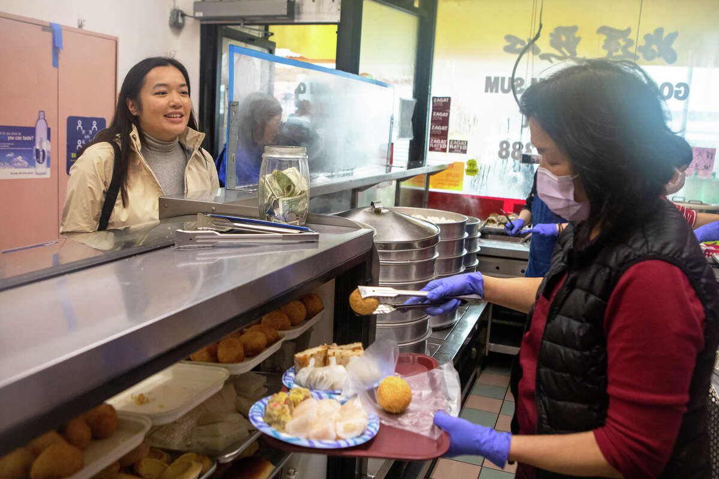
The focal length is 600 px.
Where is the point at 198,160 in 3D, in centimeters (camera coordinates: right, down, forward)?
(-78, -39, 290)

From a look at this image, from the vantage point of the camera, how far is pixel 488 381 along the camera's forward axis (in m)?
4.37

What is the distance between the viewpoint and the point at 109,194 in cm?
248

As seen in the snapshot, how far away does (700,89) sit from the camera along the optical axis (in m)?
4.79

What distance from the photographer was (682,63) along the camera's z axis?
4801 millimetres

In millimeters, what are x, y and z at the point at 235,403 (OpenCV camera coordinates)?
(-293, 388, 1403)

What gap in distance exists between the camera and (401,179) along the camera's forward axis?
391cm

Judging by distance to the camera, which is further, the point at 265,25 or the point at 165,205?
the point at 265,25

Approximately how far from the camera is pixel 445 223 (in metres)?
3.03

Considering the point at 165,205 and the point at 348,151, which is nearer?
the point at 165,205

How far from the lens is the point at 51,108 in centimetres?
384

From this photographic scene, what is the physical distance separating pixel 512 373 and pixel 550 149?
1.94 feet

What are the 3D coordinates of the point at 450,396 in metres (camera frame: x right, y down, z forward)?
(0.22, 0.38, 1.42)

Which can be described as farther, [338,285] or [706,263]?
[338,285]

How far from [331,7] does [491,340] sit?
2.80 metres

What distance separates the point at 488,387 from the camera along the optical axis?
425 cm

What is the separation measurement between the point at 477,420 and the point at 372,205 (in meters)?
1.85

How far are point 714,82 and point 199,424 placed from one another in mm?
4983

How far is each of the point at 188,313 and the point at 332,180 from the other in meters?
1.79

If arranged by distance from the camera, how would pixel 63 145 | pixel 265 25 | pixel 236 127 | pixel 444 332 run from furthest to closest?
pixel 265 25 → pixel 63 145 → pixel 444 332 → pixel 236 127

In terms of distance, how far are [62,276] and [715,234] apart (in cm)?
370

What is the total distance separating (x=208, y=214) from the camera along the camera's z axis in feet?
5.45

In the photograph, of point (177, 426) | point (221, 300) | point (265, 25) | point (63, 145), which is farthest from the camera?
point (265, 25)
